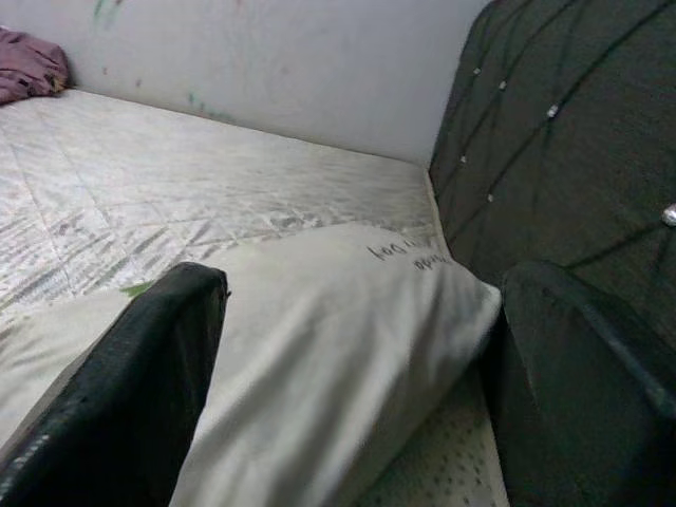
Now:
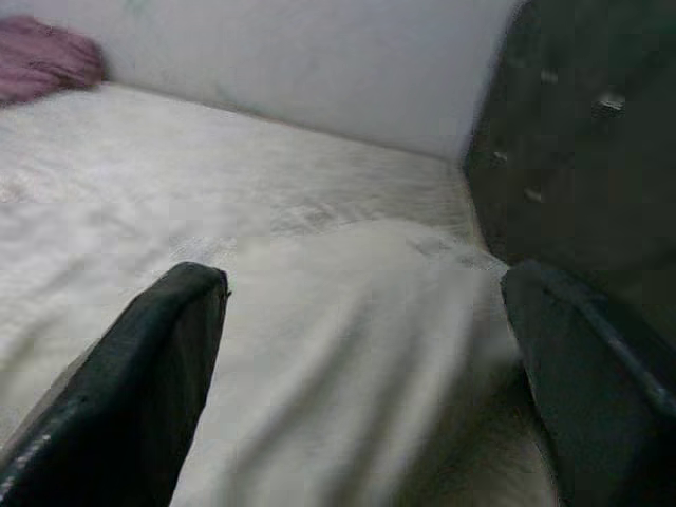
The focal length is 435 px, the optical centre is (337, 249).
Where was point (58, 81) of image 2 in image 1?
[23, 89]
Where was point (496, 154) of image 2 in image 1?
[457, 158]
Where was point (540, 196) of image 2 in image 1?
[494, 199]
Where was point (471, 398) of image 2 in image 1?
[420, 391]
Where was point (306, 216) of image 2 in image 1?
[275, 221]
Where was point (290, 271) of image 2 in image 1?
[250, 277]
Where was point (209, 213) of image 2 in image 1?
[178, 221]
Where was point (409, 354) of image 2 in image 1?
[359, 352]
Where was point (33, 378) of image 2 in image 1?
out of view
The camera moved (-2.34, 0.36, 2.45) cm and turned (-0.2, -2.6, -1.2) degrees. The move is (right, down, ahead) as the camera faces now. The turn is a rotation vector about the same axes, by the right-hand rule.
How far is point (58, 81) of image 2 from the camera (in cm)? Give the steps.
Same point in image 1: (23, 89)
Lens distortion: small
Corrected for the turn = (23, 89) rotated by (0.2, 2.6, 1.2) degrees = (55, 86)
Shift in y = 86 − 81 = 5 px, too small to triangulate
Estimated depth ≈ 127.8 cm
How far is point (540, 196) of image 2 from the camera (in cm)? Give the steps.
Same point in image 1: (494, 199)
Lens distortion: small
Corrected for the turn = (494, 199) rotated by (0.2, 2.6, 1.2) degrees = (518, 200)
Shift in x = 518 − 540 = -22 px
Pixels from centre = 518 − 337 = 181 px
Depth = (focal length × move right − pixels from centre × move ahead) ÷ shift = (435 × (-2.34) − 181 × 2.45) ÷ (-22) = (-1017.9 − 443.45) ÷ (-22) = -1461.35 ÷ (-22) = 66.4 cm
